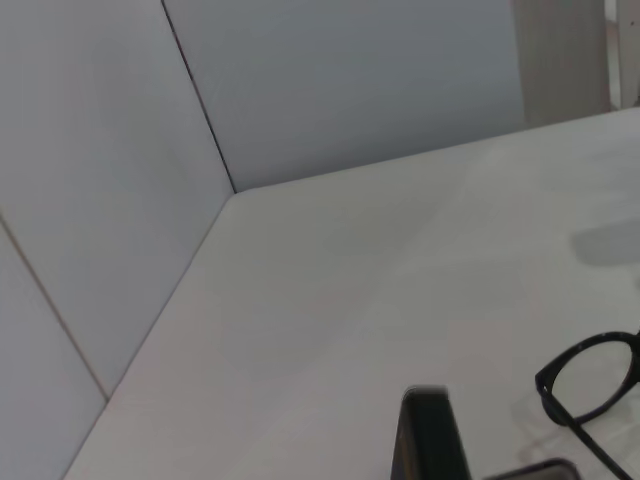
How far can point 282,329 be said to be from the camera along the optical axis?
1.706 feet

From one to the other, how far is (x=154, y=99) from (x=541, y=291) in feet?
1.445

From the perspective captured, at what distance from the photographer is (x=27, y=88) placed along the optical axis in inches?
18.41

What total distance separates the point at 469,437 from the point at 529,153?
1.335ft

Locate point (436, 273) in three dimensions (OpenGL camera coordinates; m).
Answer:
(0.107, -0.027, -0.528)

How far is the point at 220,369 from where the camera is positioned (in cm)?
49.5

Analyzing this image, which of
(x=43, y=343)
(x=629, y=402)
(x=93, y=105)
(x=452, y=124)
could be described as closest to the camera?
(x=629, y=402)

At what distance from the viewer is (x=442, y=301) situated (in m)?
0.490

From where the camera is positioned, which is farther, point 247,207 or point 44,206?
point 247,207

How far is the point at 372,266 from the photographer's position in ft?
1.864

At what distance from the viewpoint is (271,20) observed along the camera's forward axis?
724 millimetres

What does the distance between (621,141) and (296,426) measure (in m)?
0.465

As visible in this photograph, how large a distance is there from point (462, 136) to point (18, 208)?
0.532 meters

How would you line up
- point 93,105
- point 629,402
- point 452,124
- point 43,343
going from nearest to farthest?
point 629,402, point 43,343, point 93,105, point 452,124

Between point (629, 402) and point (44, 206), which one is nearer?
point (629, 402)

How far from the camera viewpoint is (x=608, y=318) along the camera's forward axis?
16.54 inches

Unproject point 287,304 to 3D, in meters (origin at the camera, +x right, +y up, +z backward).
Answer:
(-0.024, -0.056, -0.553)

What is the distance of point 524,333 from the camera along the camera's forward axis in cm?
43.1

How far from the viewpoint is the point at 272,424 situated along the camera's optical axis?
42.4cm

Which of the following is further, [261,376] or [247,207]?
[247,207]

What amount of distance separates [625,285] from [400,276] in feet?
0.577

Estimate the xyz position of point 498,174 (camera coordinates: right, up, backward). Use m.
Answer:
(0.199, 0.073, -0.657)

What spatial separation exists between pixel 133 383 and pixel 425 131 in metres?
0.472
